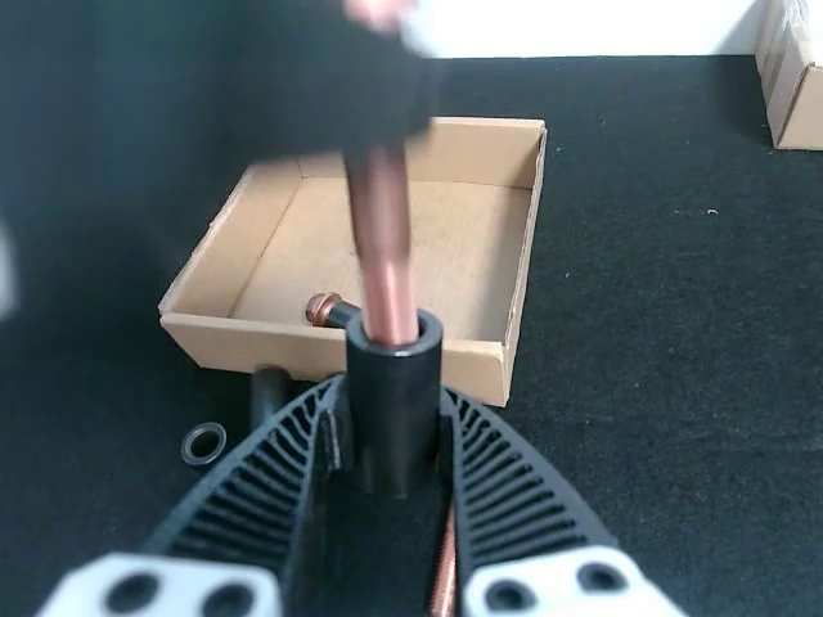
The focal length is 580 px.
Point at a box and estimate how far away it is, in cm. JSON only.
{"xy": [494, 354], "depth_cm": 23.2}
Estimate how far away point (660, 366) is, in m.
0.253
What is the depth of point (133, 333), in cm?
32.2
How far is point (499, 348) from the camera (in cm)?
23.3
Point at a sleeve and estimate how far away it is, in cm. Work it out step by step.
Location: (392, 365)
Edges: (348, 402), (437, 404)
Span in the image = sqrt((437 - 348)^2 + (404 - 402)^2) = 89 px
Real span: about 1.8 cm
Depth = focal length * real span / span in the image = 580 * 1.8 / 89 = 11.7 cm
